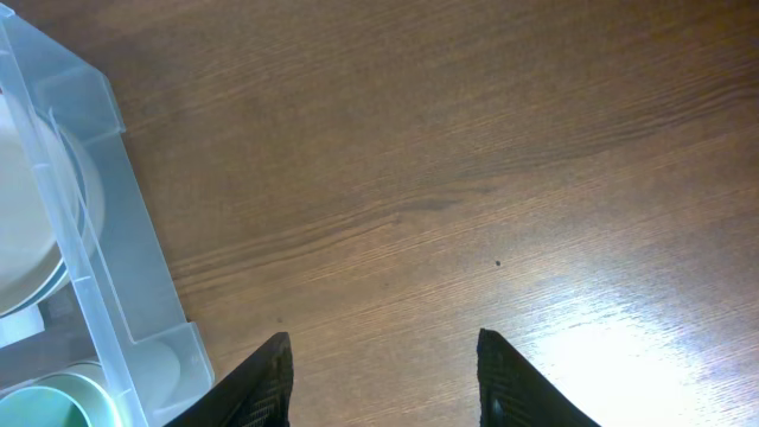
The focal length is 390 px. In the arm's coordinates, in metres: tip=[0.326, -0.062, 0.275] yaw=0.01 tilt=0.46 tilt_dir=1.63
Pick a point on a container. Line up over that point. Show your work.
Container: pixel (116, 325)
Where the gripper would land: (384, 257)
Error right in the image ≈ -0.186 m
Error up in the image ≈ -0.040 m
Image right, in the arm's axes = (cos(yaw), sin(yaw)) = (cos(0.01), sin(0.01)) = (1.000, 0.010)
Image up, in the arm's axes = (-sin(yaw), cos(yaw)) = (-0.010, 1.000)
Move = error right × image right + error up × image up = -0.186 × (1.000, 0.010) + (-0.040) × (-0.010, 1.000) = (-0.186, -0.042) m
Goal = tip + move = (0.326, -0.062) + (-0.186, -0.042) = (0.140, -0.104) m
Length of the move = √((-0.186)² + (-0.042)²) = 0.191 m
Already lined up (within 0.02 m)? 0.191 ≥ 0.02, so no
